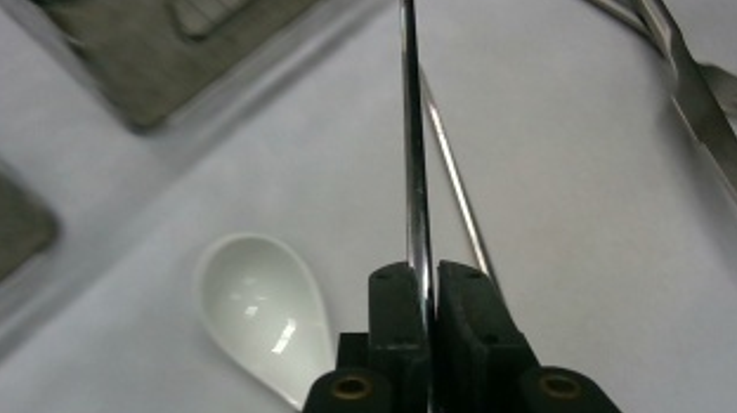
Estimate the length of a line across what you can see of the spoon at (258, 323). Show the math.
Real span ≈ 4.4 cm
Endpoints: (229, 353), (311, 271)
Apparent span = √((311 - 229)² + (353 - 271)²) = 116 px
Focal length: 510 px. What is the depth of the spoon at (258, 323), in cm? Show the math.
Depth = focal length · real span / apparent span = 510 · 4.4 / 116 = 19.3 cm
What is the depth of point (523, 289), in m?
0.22
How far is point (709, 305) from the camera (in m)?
0.23
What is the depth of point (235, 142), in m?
0.22
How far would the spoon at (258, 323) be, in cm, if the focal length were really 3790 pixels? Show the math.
Depth = focal length · real span / apparent span = 3790 · 4.4 / 116 = 143.8 cm
